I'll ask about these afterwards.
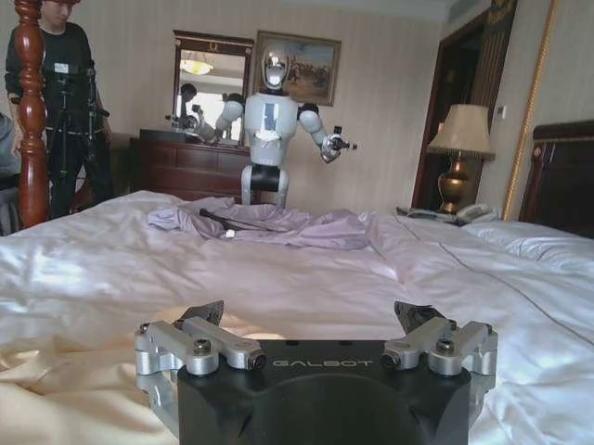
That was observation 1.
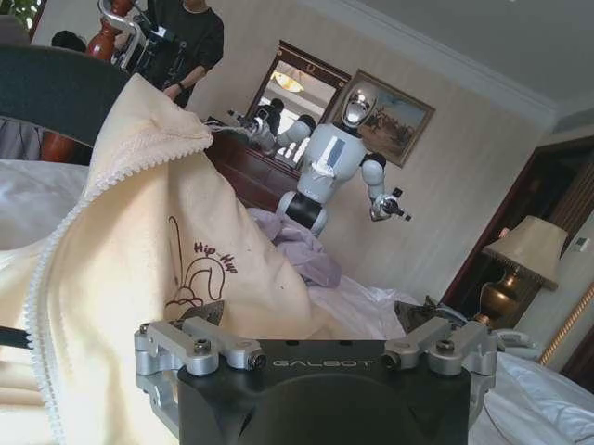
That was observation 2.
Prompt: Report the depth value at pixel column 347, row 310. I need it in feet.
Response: 3.6 ft

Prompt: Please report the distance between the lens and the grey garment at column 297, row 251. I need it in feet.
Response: 3.9 ft

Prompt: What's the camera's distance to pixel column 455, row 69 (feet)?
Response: 10.9 ft

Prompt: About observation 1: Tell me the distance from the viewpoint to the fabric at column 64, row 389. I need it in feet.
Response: 1.1 ft

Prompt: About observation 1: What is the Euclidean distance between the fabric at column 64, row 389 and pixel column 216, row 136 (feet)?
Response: 6.2 ft

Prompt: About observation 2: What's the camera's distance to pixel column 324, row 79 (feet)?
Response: 11.2 ft

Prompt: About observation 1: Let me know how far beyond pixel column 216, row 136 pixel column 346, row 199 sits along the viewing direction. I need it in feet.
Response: 5.7 ft

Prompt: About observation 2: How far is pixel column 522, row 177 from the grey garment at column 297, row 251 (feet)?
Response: 9.6 ft

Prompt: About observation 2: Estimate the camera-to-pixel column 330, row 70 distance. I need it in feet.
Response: 11.0 ft

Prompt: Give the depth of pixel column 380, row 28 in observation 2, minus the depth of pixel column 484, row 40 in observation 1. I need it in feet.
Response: 2.2 ft

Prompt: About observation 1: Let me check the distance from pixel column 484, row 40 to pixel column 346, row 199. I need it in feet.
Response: 5.9 ft

